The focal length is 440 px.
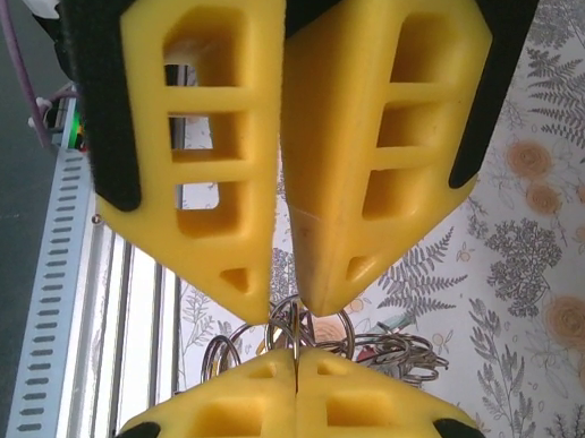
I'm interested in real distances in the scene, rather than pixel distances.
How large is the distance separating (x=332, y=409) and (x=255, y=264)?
26 millimetres

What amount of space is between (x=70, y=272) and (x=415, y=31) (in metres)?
0.40

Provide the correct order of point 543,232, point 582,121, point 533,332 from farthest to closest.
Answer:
point 582,121, point 543,232, point 533,332

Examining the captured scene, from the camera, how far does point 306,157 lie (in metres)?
0.09

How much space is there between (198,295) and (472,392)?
22.4cm

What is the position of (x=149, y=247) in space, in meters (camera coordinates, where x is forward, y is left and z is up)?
(0.066, 0.021, -0.004)

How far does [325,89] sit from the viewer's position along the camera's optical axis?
77mm

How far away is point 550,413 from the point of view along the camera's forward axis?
0.32 metres

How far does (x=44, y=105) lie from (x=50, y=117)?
1.3cm

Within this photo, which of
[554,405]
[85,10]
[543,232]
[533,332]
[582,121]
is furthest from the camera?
[582,121]

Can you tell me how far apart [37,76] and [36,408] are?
0.36 meters

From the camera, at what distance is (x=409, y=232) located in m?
0.08

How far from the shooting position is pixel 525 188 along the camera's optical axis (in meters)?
0.39

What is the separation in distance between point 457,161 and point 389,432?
4.5 centimetres

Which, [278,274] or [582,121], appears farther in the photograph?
[582,121]

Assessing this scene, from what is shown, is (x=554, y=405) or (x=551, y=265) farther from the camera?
(x=551, y=265)

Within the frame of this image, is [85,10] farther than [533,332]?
No

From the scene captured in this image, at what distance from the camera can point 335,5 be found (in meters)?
0.07

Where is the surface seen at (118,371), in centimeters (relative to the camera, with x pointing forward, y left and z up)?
(35.3, 13.8, -12.1)

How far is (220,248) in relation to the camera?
0.229 feet

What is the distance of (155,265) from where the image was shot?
388 mm

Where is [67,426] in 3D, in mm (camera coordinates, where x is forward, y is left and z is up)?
(339, 172, -158)

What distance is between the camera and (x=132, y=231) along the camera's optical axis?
2.51 inches
